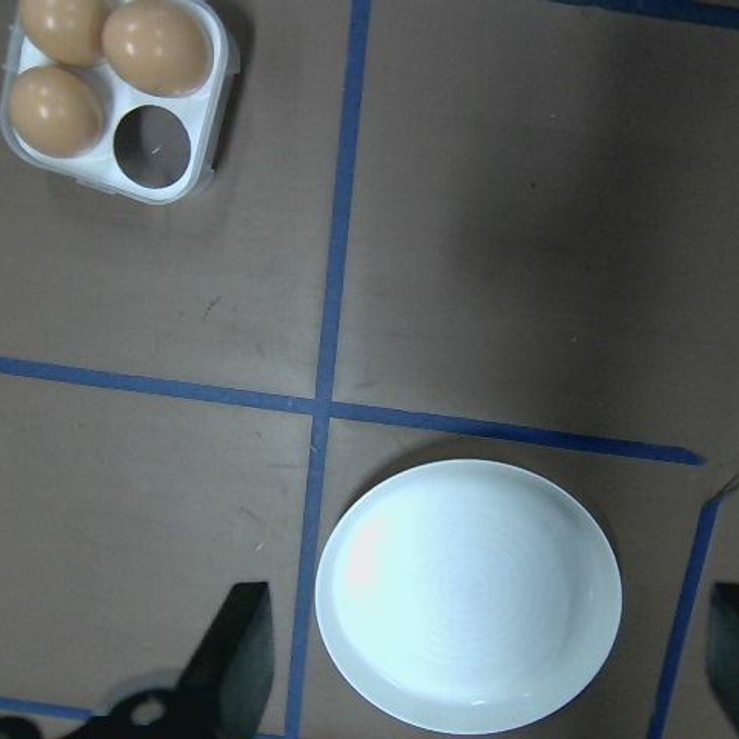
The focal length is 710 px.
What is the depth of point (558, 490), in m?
0.416
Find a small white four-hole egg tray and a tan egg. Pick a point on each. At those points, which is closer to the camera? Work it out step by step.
Small white four-hole egg tray: at (94, 168), depth ≈ 36.1 cm
Tan egg: at (156, 45), depth ≈ 32.3 cm
Compare the depths: 32.3 < 36.1
Closer: tan egg
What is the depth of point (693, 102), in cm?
37.6
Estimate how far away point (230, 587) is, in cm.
45.3
